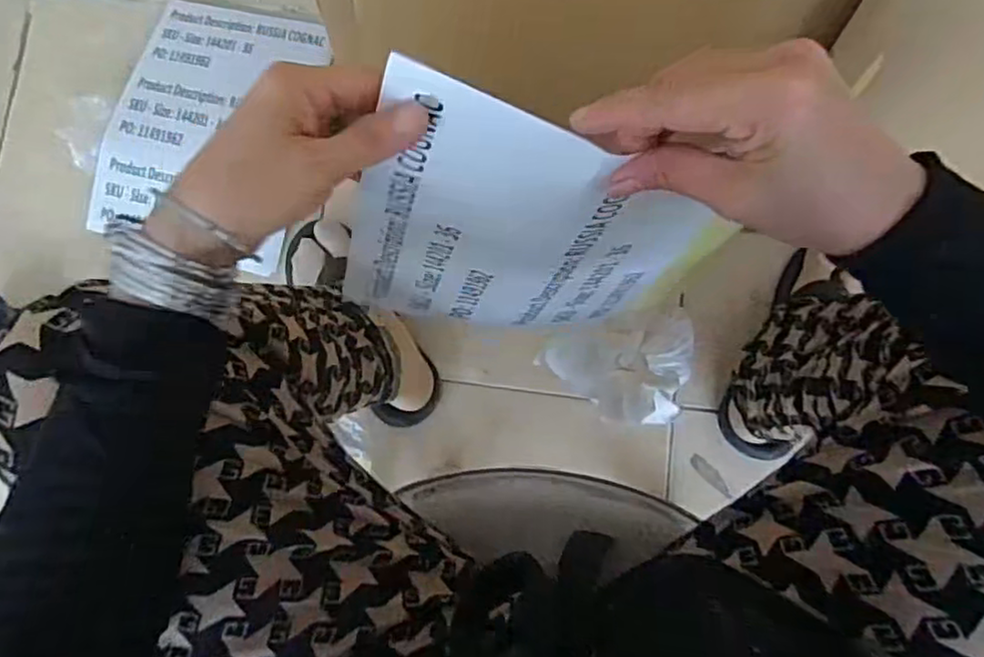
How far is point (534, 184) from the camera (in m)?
0.346
